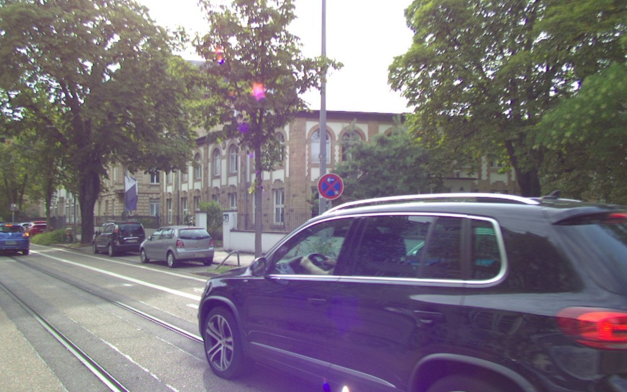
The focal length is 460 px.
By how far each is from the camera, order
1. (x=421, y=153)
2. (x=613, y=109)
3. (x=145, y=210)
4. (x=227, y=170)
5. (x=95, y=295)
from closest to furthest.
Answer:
(x=95, y=295) → (x=613, y=109) → (x=421, y=153) → (x=227, y=170) → (x=145, y=210)

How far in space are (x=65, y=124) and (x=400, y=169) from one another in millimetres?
18529

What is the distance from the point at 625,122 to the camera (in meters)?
17.0

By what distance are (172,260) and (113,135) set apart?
1035 cm

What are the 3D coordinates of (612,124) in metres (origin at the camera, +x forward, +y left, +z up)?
(17.59, -10.50, 2.44)

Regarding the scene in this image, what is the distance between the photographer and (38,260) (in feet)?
59.9

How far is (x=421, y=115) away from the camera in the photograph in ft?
82.7

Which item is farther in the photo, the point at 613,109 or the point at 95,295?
the point at 613,109

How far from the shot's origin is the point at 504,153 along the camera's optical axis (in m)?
20.7

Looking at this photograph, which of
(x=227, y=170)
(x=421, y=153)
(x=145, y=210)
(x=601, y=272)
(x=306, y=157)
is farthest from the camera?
(x=145, y=210)

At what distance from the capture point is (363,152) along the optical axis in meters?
23.1

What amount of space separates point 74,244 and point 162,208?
11.6m

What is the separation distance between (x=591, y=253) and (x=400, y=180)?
19.4 m

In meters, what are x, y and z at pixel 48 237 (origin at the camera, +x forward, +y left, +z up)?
(33.46, 20.21, -3.03)

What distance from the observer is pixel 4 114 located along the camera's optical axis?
29.7m

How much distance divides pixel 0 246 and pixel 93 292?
1198 cm

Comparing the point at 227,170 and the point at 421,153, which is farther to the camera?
the point at 227,170

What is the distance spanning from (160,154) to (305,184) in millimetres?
8967

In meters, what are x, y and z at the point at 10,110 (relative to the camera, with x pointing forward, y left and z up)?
(25.51, 17.57, 4.83)

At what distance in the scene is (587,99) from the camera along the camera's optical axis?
1616 centimetres

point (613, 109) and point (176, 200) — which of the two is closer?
point (613, 109)

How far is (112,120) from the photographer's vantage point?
87.1 ft

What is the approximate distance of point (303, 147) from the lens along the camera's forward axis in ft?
92.2
